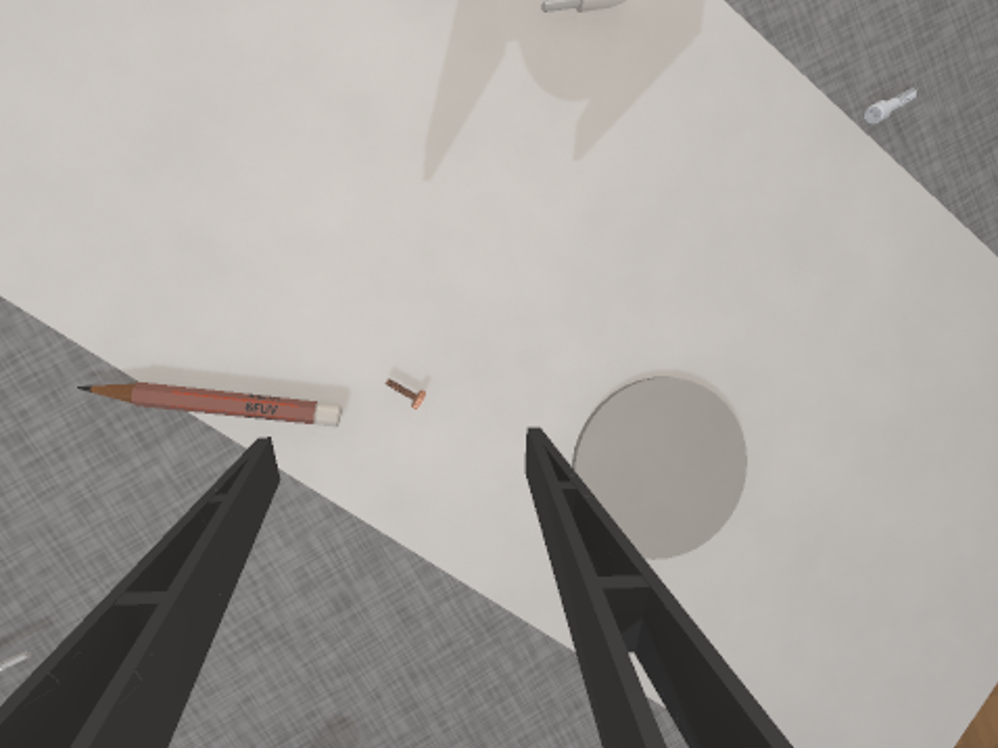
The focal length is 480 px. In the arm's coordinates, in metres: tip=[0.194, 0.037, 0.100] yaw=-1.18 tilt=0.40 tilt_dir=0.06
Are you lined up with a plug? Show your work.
Plug: pixel (589, 1)
Where the gripper would land: (386, 402)
Error right in the picture: about 0.102 m
Error up in the picture: about 0.180 m
Picture right, in the arm's axes = (cos(yaw), sin(yaw)) = (cos(-1.18), sin(-1.18)) = (0.381, -0.925)
Picture up, in the arm's axes = (-sin(yaw), cos(yaw)) = (0.925, 0.381)
Move = error right * picture right + error up * picture up = 0.102 * (0.381, -0.925) + 0.180 * (0.925, 0.381) = (0.205, -0.026) m
Target = tip + move = (0.194, 0.037) + (0.205, -0.026) = (0.399, 0.011) m
Distance to move = sqrt(0.205^2 + (-0.026)^2) = 0.207 m
Lined up (within 0.02 m)? 0.207 >= 0.02, so no
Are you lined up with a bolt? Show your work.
Bolt: pixel (408, 393)
Where the gripper would land: (386, 402)
Error right in the picture: about 0.010 m
Error up in the picture: about 0.003 m
Picture right, in the arm's axes = (cos(yaw), sin(yaw)) = (cos(-1.18), sin(-1.18)) = (0.381, -0.925)
Picture up, in the arm's axes = (-sin(yaw), cos(yaw)) = (0.925, 0.381)
Move = error right * picture right + error up * picture up = 0.010 * (0.381, -0.925) + 0.003 * (0.925, 0.381) = (0.007, -0.008) m
Target = tip + move = (0.194, 0.037) + (0.007, -0.008) = (0.201, 0.029) m
Distance to move = sqrt(0.007^2 + (-0.008)^2) = 0.011 m
Lined up (within 0.02 m)? 0.011 < 0.02, so yes
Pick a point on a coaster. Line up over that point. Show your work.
Coaster: pixel (664, 464)
Where the gripper would land: (386, 402)
Error right in the picture: about 0.140 m
Error up in the picture: about -0.040 m
Picture right, in the arm's axes = (cos(yaw), sin(yaw)) = (cos(-1.18), sin(-1.18)) = (0.381, -0.925)
Picture up, in the arm's axes = (-sin(yaw), cos(yaw)) = (0.925, 0.381)
Move = error right * picture right + error up * picture up = 0.140 * (0.381, -0.925) + (-0.040) * (0.925, 0.381) = (0.016, -0.145) m
Target = tip + move = (0.194, 0.037) + (0.016, -0.145) = (0.210, -0.108) m
Distance to move = sqrt(0.016^2 + (-0.145)^2) = 0.146 m
Lined up before the move (within 0.02 m)? 0.146 >= 0.02, so no
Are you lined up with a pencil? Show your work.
Pencil: pixel (222, 402)
Where the gripper would land: (386, 402)
Error right in the picture: about -0.073 m
Error up in the picture: about 0.005 m
Picture right, in the arm's axes = (cos(yaw), sin(yaw)) = (cos(-1.18), sin(-1.18)) = (0.381, -0.925)
Picture up, in the arm's axes = (-sin(yaw), cos(yaw)) = (0.925, 0.381)
Move = error right * picture right + error up * picture up = -0.073 * (0.381, -0.925) + 0.005 * (0.925, 0.381) = (-0.023, 0.069) m
Target = tip + move = (0.194, 0.037) + (-0.023, 0.069) = (0.171, 0.106) m
Distance to move = sqrt((-0.023)^2 + 0.069^2) = 0.073 m
Lined up (within 0.02 m)? 0.073 >= 0.02, so no
